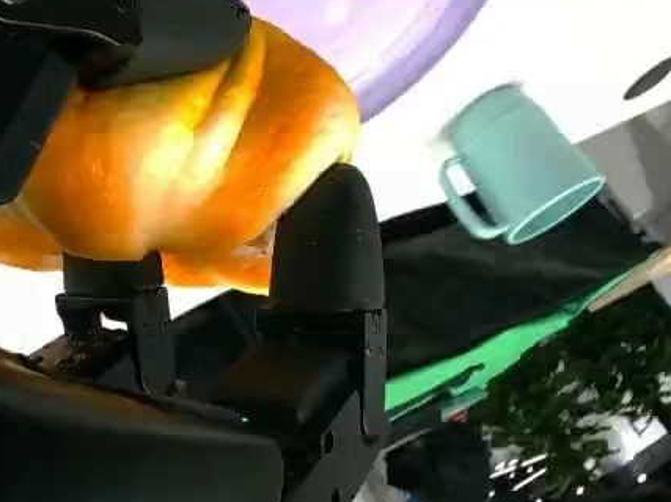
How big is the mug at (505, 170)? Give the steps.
Actual size ≈ 10.9 cm
Edges: (456, 119), (556, 224)
Apparent size = sqrt((556 - 456)^2 + (224 - 119)^2) = 145 px
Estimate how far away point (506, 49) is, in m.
0.39
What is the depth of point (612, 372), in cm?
364.4
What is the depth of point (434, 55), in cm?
31.0
